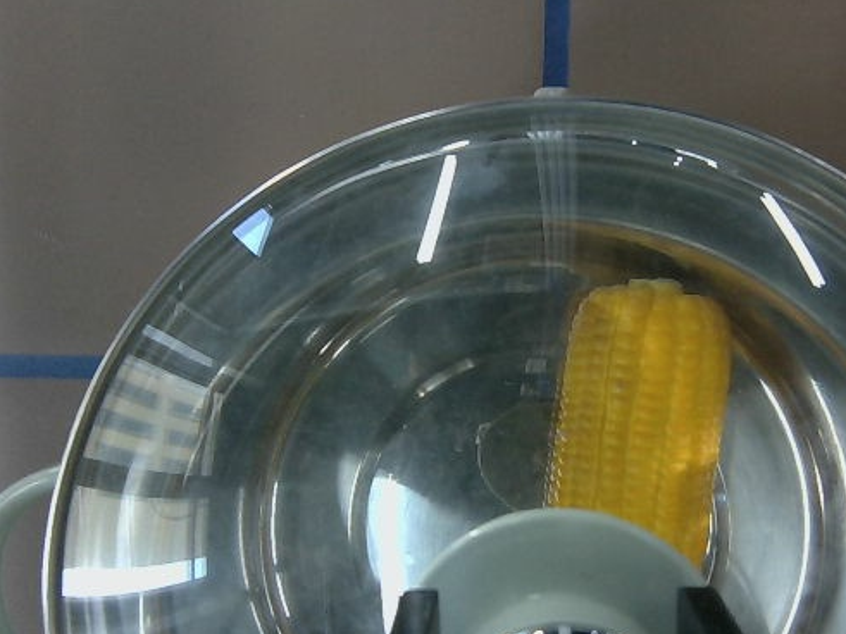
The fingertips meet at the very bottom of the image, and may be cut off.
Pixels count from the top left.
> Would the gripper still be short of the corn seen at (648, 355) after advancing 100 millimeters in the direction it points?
No.
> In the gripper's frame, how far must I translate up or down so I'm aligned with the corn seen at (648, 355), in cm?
You'd move 4.7 centimeters up.
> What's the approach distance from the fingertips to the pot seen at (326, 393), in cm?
It's 9.0 centimeters.
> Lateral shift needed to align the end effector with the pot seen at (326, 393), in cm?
Something like 6.5 centimeters left.
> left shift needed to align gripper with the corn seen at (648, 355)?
No.
